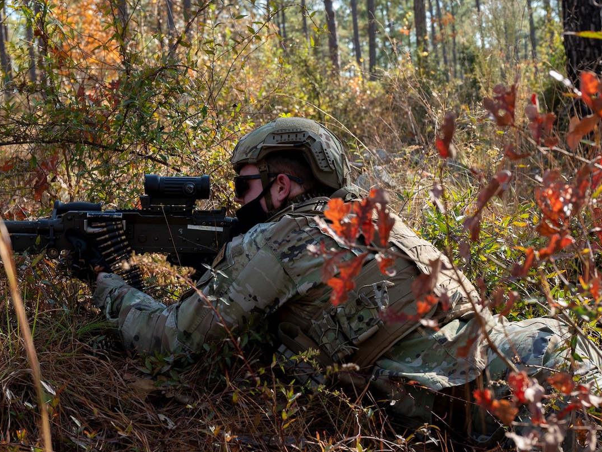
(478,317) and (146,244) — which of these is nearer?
(478,317)

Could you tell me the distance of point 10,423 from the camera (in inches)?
109

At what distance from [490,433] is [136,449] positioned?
4.54 ft

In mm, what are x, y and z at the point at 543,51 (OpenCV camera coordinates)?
(4571, -3293, 14008)

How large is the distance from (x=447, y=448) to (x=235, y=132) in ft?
8.84

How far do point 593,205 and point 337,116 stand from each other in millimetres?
8667

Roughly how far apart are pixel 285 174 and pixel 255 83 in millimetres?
6084

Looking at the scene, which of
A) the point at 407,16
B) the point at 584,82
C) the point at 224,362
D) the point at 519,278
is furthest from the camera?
the point at 407,16

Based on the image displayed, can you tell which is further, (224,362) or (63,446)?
(224,362)

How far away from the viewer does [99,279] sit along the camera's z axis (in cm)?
362

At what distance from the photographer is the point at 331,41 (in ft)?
85.3

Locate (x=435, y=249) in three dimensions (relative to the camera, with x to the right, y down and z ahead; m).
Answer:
(0.56, 0.10, 3.05)

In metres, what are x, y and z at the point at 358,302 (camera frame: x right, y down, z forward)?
(0.24, 0.32, 3.01)

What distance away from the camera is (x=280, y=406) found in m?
2.88

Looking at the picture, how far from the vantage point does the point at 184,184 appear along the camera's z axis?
3.63 metres

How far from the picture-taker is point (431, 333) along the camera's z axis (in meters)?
3.01

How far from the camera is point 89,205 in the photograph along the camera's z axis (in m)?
3.66

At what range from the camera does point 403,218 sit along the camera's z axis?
4.50 metres

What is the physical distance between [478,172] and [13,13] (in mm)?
3833

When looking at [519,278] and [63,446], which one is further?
[63,446]

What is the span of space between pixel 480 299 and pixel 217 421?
147 cm

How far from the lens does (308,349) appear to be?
9.94 feet

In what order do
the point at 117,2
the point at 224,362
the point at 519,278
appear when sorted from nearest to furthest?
the point at 519,278 → the point at 224,362 → the point at 117,2
